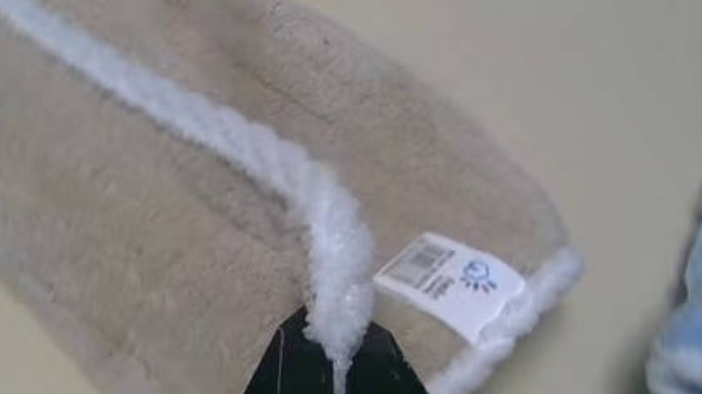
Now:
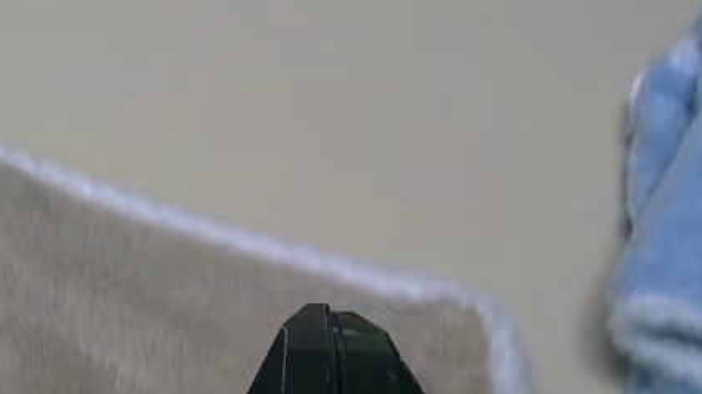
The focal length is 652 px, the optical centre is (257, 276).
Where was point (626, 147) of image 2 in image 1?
[698, 222]
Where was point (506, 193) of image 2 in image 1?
[581, 229]
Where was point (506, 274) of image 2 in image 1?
[562, 300]
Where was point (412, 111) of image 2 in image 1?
[516, 130]
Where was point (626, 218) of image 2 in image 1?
[681, 285]
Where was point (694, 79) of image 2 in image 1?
out of view
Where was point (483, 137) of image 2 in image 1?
[573, 173]
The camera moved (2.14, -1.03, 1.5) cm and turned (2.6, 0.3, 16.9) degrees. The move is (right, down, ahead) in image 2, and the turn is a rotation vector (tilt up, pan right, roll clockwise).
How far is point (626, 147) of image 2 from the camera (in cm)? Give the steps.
In image 1: (698, 222)
Lens distortion: too large to triangulate
Depth by eye ≈ 21.4 cm
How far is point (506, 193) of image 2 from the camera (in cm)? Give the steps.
In image 1: (581, 229)
Lens distortion: small
Without the rotation = (581, 229) rotated by (-2.6, -0.3, -16.9) degrees = (552, 167)
Parallax in x = 552 - 506 = 46 px
Pixels from centre = 552 - 257 = 295 px
Depth = (focal length * move right - pixels from centre * move ahead) / parallax = (652 * 2.14 - 295 * 1.5) / 46 = (1395.28 - 442.5) / 46 = 952.78 / 46 = 20.7 cm
